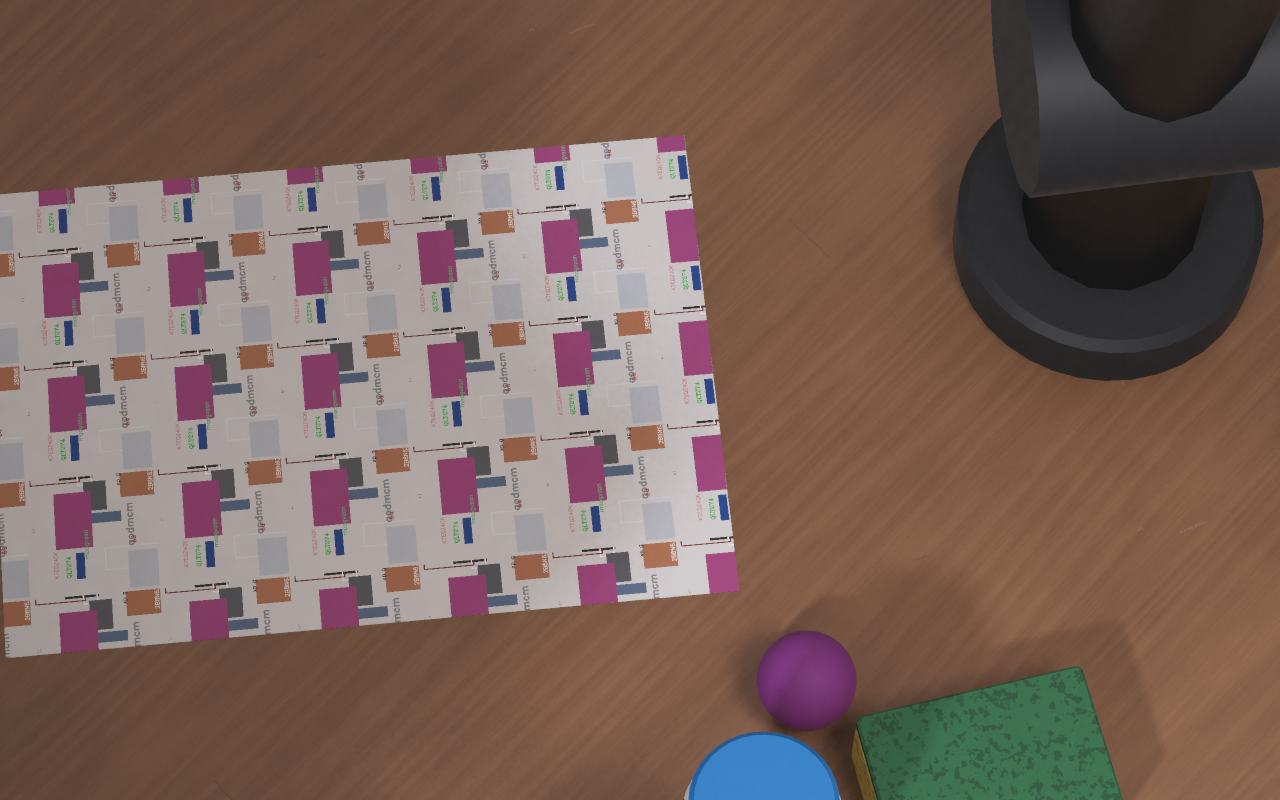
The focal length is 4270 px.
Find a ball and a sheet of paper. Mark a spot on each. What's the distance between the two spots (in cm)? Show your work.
Ball: at (806, 680), depth ~ 167.6 cm
Sheet of paper: at (356, 397), depth ~ 176.7 cm
Gap across the image ~ 21.4 cm
Depth gap = 176.7 - 167.6 = 9.1 cm
Distance = sqrt(gap across the image**2 + depth gap**2) = sqrt(21.4**2 + 9.1**2) = 23.3 cm
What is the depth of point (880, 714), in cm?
166.8
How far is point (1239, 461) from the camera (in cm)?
175.9
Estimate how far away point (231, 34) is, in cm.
183.8
